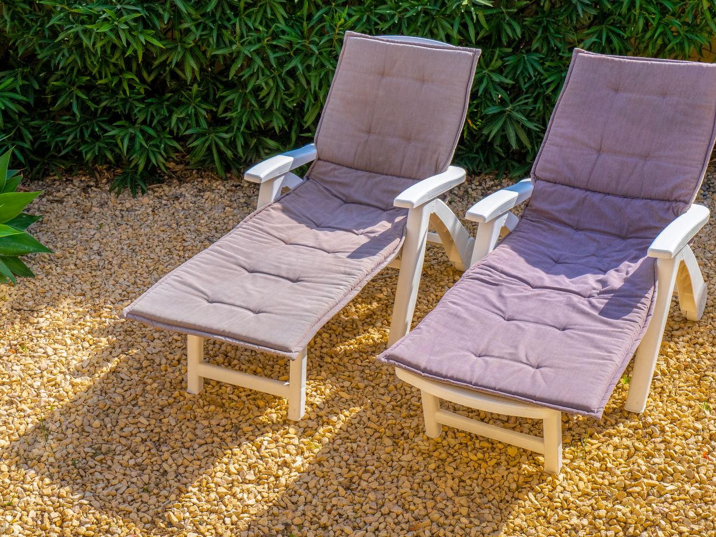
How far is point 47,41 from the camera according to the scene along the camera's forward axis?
4.78 meters

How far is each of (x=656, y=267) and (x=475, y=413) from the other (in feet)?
2.81

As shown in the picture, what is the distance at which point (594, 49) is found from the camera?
489cm

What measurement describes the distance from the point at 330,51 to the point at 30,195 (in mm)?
1680

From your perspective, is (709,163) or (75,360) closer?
(75,360)

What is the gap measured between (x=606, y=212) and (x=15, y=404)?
2.43 meters

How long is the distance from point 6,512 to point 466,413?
5.39ft

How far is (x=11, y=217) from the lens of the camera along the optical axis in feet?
13.6

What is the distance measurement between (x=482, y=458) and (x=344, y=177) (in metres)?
1.50

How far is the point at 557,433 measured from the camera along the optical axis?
9.47ft

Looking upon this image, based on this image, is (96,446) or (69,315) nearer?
(96,446)

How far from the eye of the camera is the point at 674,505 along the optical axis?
2.89 m

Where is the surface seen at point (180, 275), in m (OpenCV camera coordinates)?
(-0.65, 0.03, 3.32)

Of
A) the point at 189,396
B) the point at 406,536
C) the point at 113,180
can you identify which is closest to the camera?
the point at 406,536

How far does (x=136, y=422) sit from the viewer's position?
3.29 m

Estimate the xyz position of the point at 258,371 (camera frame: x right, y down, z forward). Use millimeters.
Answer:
(-392, 406, 3559)

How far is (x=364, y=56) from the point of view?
405 centimetres

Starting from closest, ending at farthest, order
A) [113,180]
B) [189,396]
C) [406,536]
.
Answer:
1. [406,536]
2. [189,396]
3. [113,180]

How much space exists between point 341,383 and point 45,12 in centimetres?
269

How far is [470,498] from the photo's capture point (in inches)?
116

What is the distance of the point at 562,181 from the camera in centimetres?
381

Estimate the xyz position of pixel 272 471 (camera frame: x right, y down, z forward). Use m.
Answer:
(-0.29, 0.70, 3.07)

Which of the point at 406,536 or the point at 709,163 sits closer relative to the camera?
the point at 406,536
